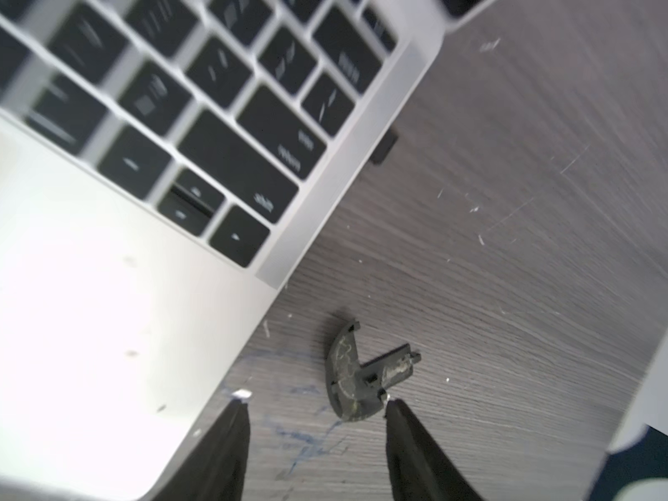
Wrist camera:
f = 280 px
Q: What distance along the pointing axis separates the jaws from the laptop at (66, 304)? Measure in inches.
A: 0.4
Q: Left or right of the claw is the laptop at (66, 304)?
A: left
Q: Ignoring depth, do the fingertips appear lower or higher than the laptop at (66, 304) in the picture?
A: lower
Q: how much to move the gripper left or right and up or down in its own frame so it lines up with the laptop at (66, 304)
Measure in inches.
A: left by 3.3 / up by 1.3
